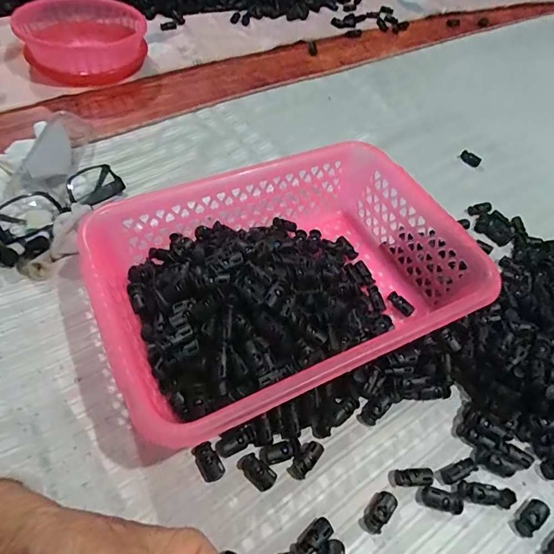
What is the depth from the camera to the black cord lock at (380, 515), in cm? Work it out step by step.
Edges: (391, 493), (368, 531)
True size parallel to the image plane ~ 3.2 cm
Size in the image = sqrt((391 - 368)**2 + (531 - 493)**2) = 44 px
Focal length ~ 430 px
Distance from the camera = focal length * true size / size in the image = 430 * 3.2 / 44 = 31.3 cm
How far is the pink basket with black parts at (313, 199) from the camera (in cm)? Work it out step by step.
Edges: (113, 377), (449, 214)
True size parallel to the image plane ~ 32.6 cm
Size in the image = sqrt((449 - 113)**2 + (377 - 214)**2) = 373 px
Distance from the camera = focal length * true size / size in the image = 430 * 32.6 / 373 = 37.6 cm
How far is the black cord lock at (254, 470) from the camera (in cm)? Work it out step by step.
Edges: (242, 457), (272, 486)
True size parallel to the image plane ~ 3.1 cm
Size in the image = sqrt((272 - 242)**2 + (486 - 457)**2) = 42 px
Distance from the camera = focal length * true size / size in the image = 430 * 3.1 / 42 = 31.7 cm
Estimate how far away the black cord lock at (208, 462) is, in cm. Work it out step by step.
Edges: (199, 444), (217, 480)
True size parallel to the image plane ~ 2.9 cm
Size in the image = sqrt((217 - 199)**2 + (480 - 444)**2) = 40 px
Distance from the camera = focal length * true size / size in the image = 430 * 2.9 / 40 = 31.2 cm
